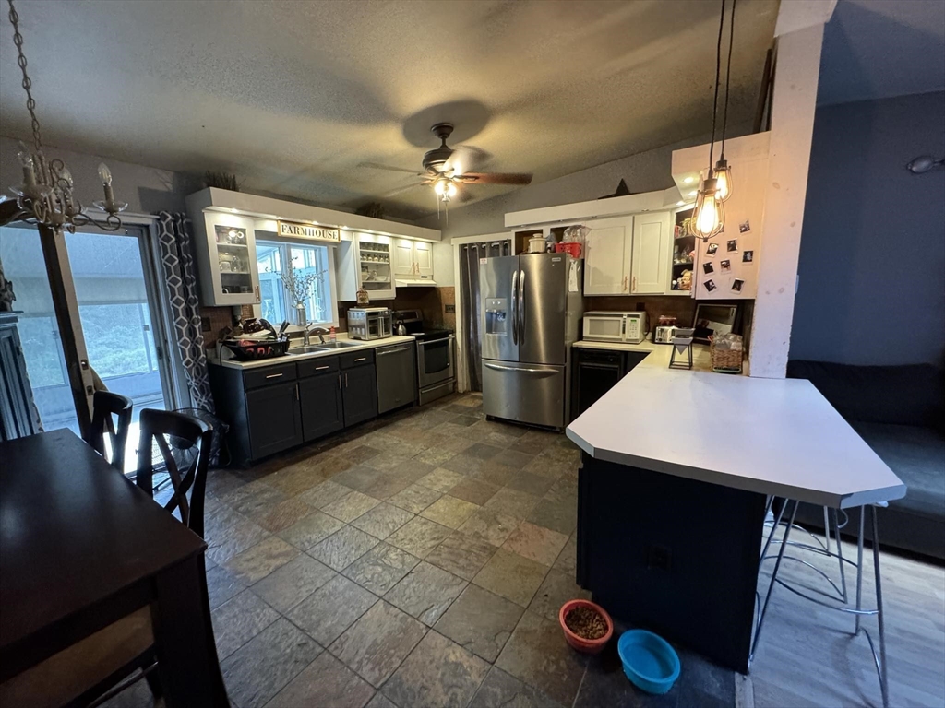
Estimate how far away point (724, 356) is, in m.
2.219
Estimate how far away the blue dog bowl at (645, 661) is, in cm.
135.6
